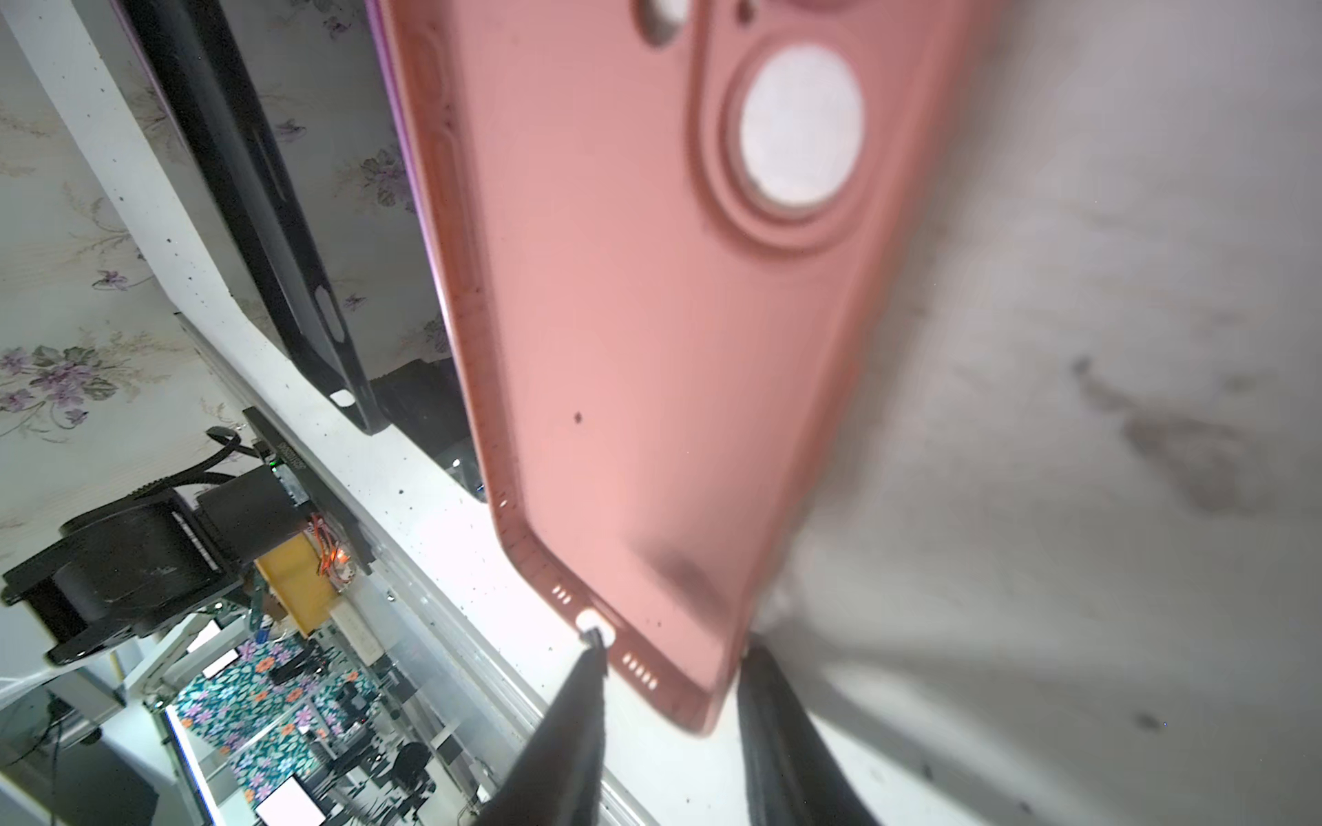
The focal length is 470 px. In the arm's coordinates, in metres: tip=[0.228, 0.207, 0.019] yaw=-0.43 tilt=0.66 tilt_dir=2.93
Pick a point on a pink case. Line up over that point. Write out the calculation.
Pink case: pixel (658, 314)
Spot straight below the gripper: (692, 634)
Error right in the picture ≈ -0.008 m
Error up in the picture ≈ 0.068 m
Picture right, in the arm's axes = (cos(yaw), sin(yaw)) = (cos(-0.43), sin(-0.43)) = (0.909, -0.417)
Picture up, in the arm's axes = (-sin(yaw), cos(yaw)) = (0.417, 0.909)
Move = error right × picture right + error up × picture up = -0.008 × (0.909, -0.417) + 0.068 × (0.417, 0.909) = (0.021, 0.065) m
New position = tip + move = (0.228, 0.207) + (0.021, 0.065) = (0.249, 0.272) m
Length of the move = √(0.021² + 0.065²) = 0.068 m
Lined up before the move (within 0.02 m)? 0.068 ≥ 0.02, so no
